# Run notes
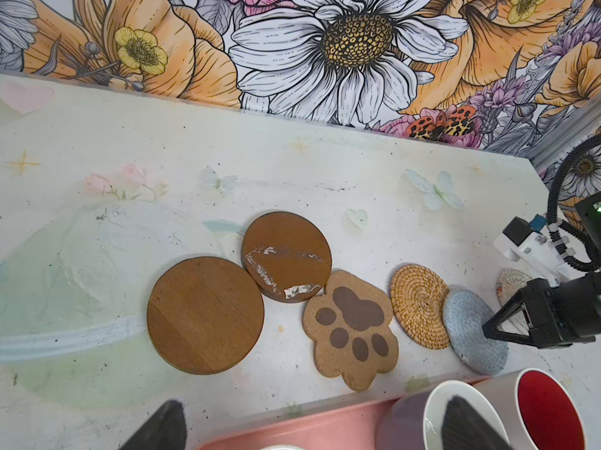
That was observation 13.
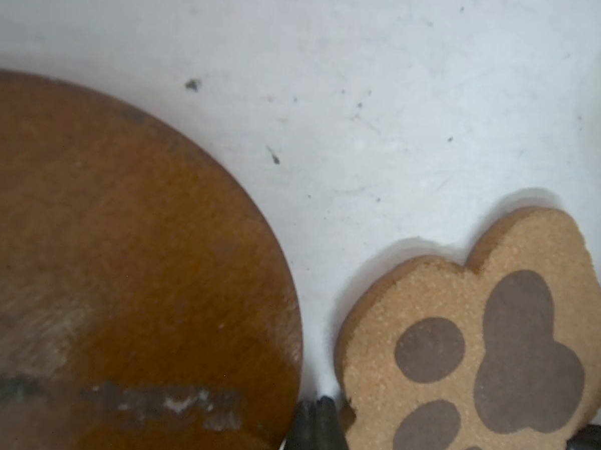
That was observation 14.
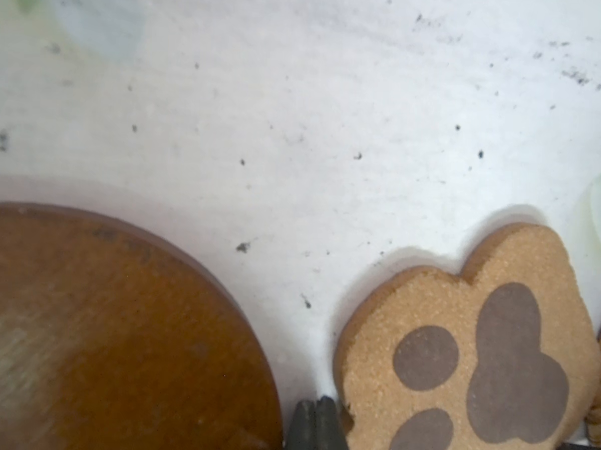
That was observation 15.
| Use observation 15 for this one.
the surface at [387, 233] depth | 10 cm |
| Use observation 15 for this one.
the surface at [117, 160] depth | 7 cm |
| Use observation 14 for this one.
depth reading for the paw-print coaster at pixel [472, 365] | 10 cm |
